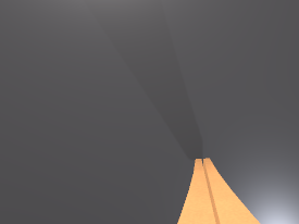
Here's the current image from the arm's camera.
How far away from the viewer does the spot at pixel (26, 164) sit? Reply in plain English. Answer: Maybe 12.3 cm.
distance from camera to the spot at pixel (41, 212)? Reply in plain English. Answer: Maybe 13.1 cm.
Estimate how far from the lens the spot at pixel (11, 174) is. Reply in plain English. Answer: Depth: 12.7 cm.
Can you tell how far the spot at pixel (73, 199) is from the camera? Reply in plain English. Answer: Roughly 12.4 cm from the viewpoint.
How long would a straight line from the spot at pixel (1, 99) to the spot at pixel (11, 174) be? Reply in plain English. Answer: roughly 4.1 cm
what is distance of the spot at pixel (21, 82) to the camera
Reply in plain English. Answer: The depth is 11.1 cm.
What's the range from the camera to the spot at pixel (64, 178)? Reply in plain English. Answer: I'd estimate 12.1 cm.
